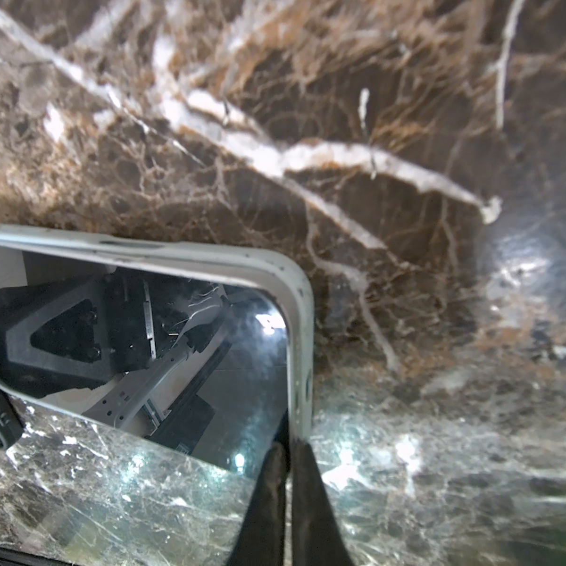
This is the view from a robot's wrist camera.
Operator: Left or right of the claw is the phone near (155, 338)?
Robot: Going by the photo, left.
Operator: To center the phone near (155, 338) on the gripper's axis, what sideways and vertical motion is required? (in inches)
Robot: Shift 1.6 in to the left and 1.0 in up.
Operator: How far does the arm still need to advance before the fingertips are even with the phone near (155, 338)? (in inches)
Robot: 0.8 in.
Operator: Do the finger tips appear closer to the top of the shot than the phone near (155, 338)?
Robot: No.
